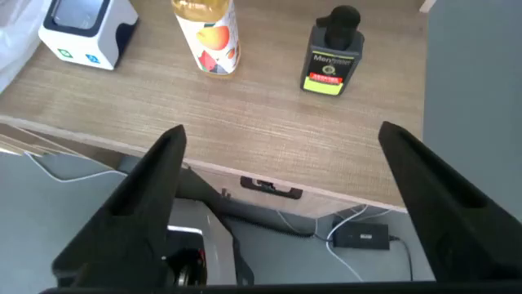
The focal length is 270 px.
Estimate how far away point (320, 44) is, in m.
0.309
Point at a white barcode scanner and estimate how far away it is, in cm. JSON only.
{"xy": [80, 30], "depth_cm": 36.9}
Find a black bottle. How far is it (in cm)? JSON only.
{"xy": [331, 53], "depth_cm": 30.8}
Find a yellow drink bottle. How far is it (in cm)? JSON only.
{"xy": [209, 37], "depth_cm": 31.8}
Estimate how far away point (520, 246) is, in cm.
6.5
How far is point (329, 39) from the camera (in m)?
0.299
